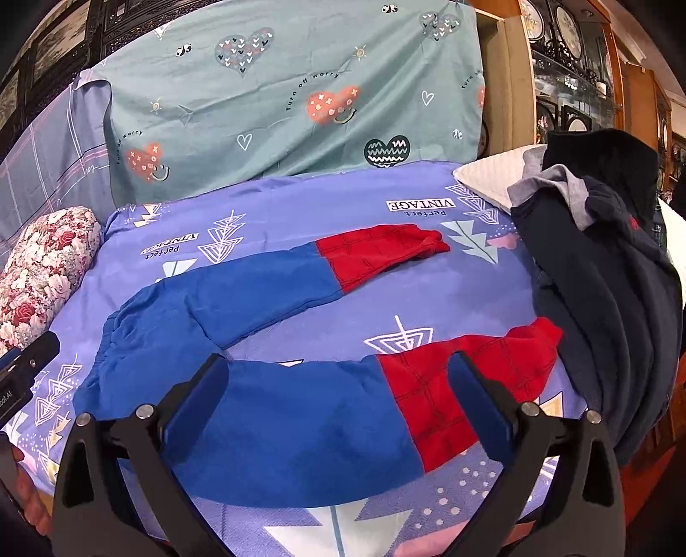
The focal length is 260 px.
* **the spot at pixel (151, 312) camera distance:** 36.3 cm.
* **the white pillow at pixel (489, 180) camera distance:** 55.5 cm.
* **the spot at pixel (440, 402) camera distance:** 20.5 cm.
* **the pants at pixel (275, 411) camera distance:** 22.1 cm.
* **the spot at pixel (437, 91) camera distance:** 63.1 cm.
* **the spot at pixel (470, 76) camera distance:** 58.5 cm.
